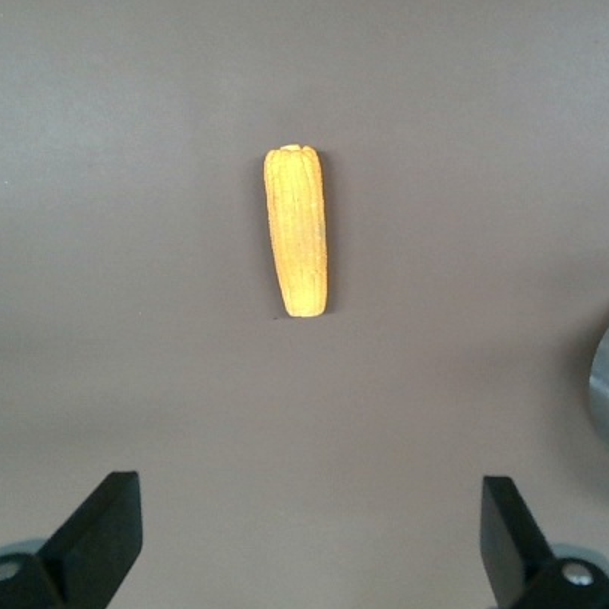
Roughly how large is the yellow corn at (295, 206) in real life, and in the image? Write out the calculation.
Real size ≈ 15.3 cm
Edge pixels: (290, 145), (304, 316)
Size in pixels = √((304 − 290)² + (316 − 145)²) = 172 px
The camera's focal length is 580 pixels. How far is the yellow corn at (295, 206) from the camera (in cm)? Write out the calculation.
Distance from the camera = focal length × real size / size in pixels = 580 × 15.3 / 172 = 51.6 cm
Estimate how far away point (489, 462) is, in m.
0.598
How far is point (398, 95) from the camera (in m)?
0.530
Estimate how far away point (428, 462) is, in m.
0.598
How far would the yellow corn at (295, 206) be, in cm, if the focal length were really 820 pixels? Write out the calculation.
Distance from the camera = focal length × real size / size in pixels = 820 × 15.3 / 172 = 72.9 cm
